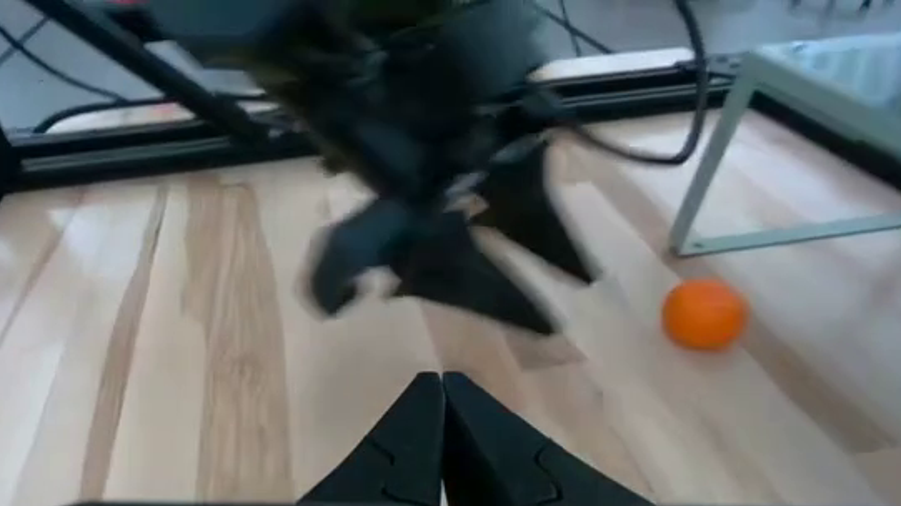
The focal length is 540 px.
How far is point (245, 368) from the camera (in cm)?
31.2
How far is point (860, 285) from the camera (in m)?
0.348
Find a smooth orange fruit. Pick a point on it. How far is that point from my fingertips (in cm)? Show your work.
Where the fingertips would meet: at (443, 394), depth: about 10.9 cm
Smooth orange fruit: at (706, 308), depth: about 29.9 cm
Ahead = object depth - fingertip depth = 29.9 - 10.9 = 19.0 cm
Right of the fingertips: about 16.6 cm
Down from the fingertips: about -1.5 cm
Distance = sqrt(ahead^2 + right^2 + down^2) = sqrt(19.0^2 + 16.6^2 + (-1.5)^2) = 25.3 cm
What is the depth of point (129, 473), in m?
0.263
